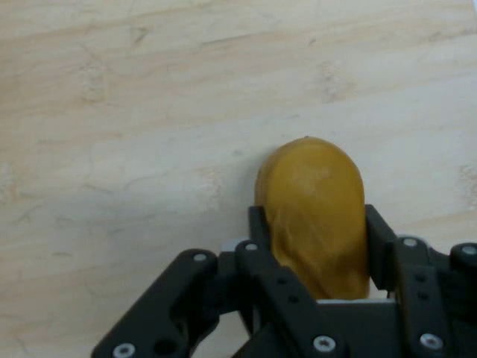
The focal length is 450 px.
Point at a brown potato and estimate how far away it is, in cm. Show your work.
Location: (317, 208)
Endpoints: (267, 222), (365, 216)
Size in the image = sqrt((365 - 267)**2 + (222 - 216)**2) = 98 px
Real size ~ 3.8 cm
Distance from the camera = focal length * real size / size in the image = 450 * 3.8 / 98 = 17.4 cm
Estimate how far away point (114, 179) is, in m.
0.245
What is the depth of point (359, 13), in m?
0.259
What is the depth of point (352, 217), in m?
0.176
